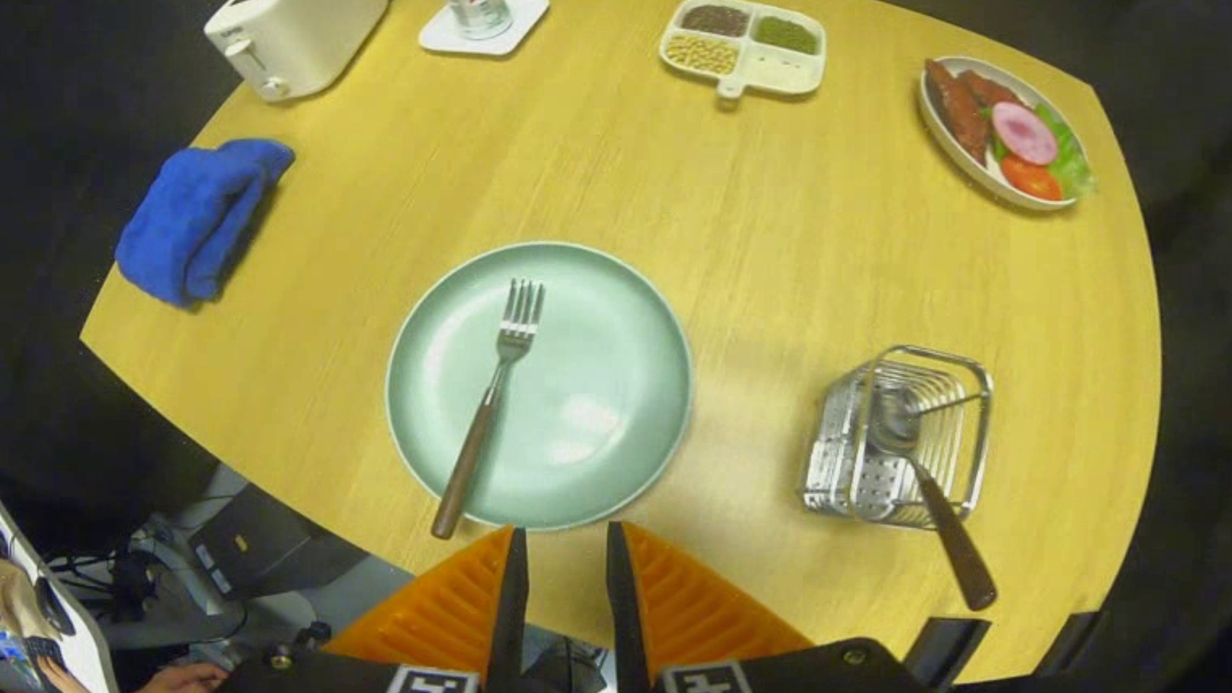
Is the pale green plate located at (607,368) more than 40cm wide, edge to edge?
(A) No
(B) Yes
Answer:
A
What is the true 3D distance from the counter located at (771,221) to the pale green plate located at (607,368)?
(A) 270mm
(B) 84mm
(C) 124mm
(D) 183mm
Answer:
D
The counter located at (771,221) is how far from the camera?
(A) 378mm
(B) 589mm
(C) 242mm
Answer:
A
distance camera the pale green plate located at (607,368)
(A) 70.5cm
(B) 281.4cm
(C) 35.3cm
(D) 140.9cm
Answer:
C
